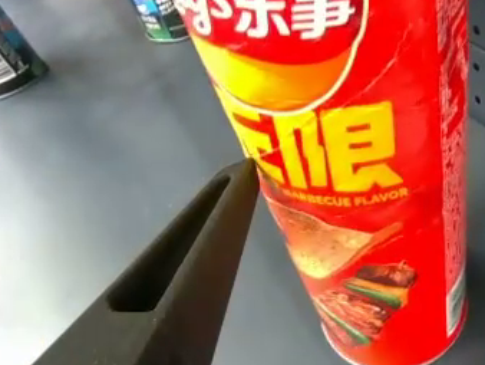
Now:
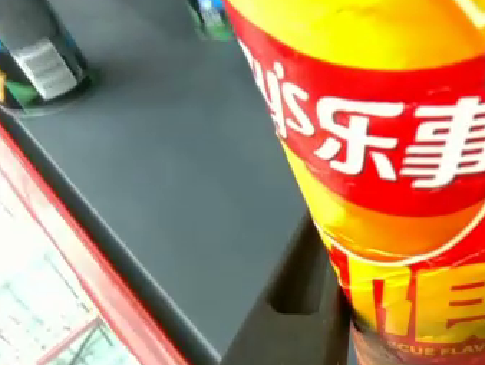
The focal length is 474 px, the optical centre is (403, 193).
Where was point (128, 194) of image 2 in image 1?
[2, 181]
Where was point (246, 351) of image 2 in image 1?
on the gripper
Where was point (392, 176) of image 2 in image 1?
moved
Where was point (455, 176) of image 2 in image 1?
moved
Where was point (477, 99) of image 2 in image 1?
moved
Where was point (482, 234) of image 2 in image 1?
on the gripper
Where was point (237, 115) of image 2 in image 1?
[131, 116]
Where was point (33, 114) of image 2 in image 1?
out of view
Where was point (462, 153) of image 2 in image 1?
moved
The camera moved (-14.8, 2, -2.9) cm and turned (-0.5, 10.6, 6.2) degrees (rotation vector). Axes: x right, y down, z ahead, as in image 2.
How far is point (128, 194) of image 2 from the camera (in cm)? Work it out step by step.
Match in image 1: (2, 181)
Lens distortion: small
With the camera's turn undone = (2, 181) rotated by (0.5, -10.6, -6.2) degrees = (-177, 232)
Shift in x = -177 - 128 = -305 px
Pixels from centre = -177 - 403 = -580 px
Depth = (focal length * move right - pixels from centre * move ahead) / shift = (474 * (-14.8) - (-580) * (-2.9)) / (-305) = (-7015.2 - 1682) / (-305) = -8697.2 / (-305) = 28.5 cm
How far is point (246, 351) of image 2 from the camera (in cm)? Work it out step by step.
Match in image 1: it moves with the camera, so can't triangulate
Depth by eye ~ 7.7 cm
